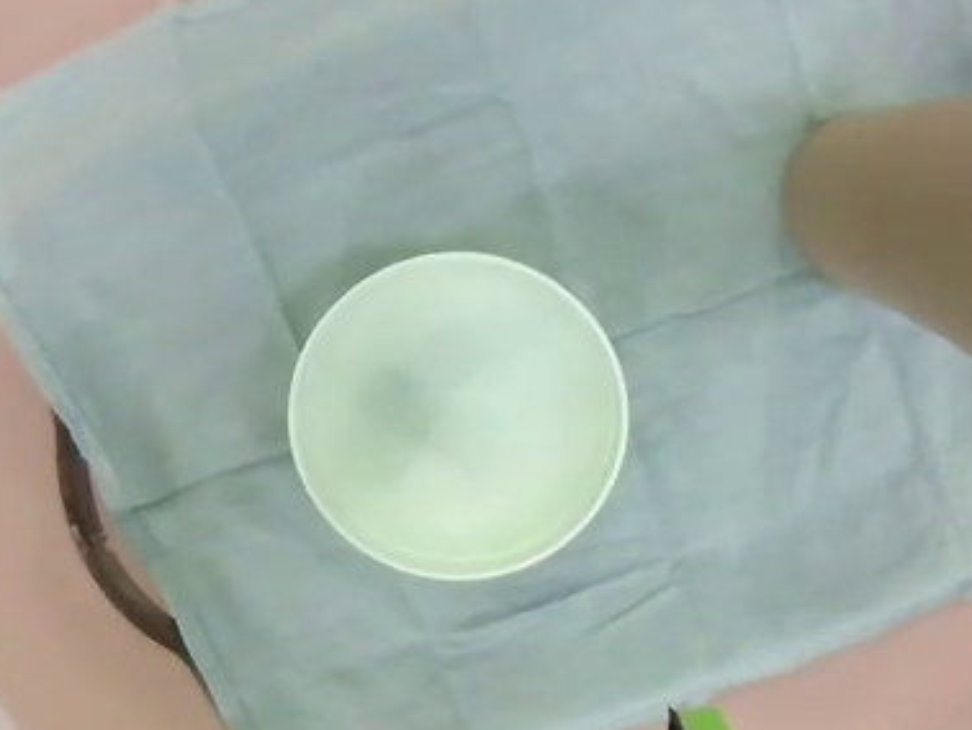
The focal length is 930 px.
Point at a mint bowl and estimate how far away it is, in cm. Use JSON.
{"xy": [459, 415], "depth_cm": 35.7}
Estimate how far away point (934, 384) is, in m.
0.37
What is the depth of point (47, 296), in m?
0.33
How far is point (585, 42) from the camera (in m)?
0.32
